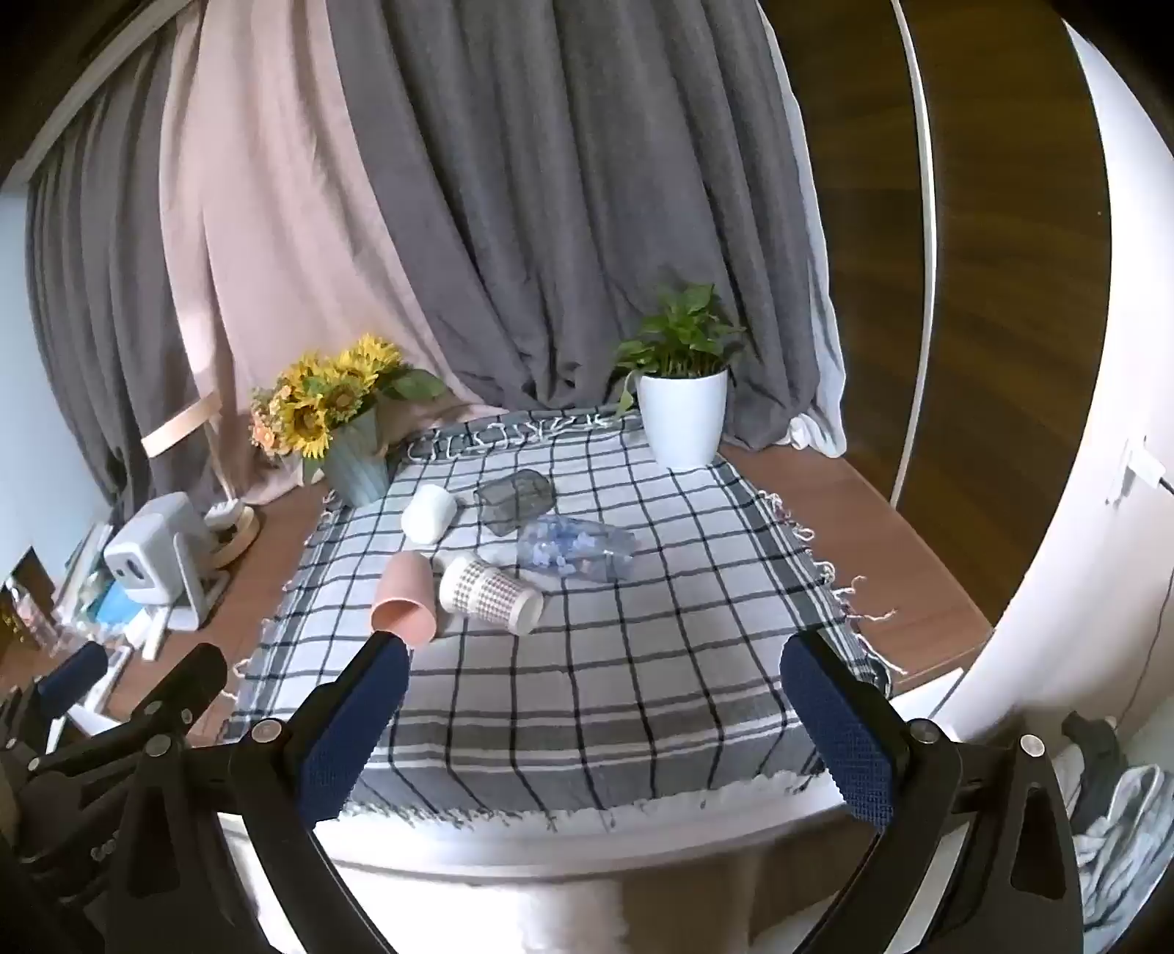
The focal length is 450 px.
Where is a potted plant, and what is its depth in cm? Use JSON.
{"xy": [679, 359], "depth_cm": 62.4}
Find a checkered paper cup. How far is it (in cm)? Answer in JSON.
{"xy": [475, 588], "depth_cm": 44.6}
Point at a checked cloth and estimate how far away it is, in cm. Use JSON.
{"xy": [642, 687], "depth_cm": 39.1}
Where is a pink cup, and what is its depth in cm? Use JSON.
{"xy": [405, 594], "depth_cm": 44.0}
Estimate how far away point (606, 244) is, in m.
0.657
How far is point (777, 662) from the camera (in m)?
0.389
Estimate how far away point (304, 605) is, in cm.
52.2
